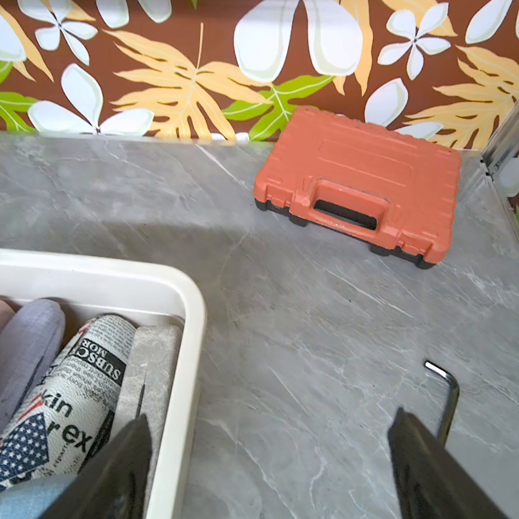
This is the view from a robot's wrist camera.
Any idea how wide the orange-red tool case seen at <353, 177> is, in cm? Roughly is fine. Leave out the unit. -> 26
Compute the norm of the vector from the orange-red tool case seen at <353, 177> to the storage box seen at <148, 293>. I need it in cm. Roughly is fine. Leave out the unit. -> 32
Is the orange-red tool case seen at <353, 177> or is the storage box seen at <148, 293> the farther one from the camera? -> orange-red tool case
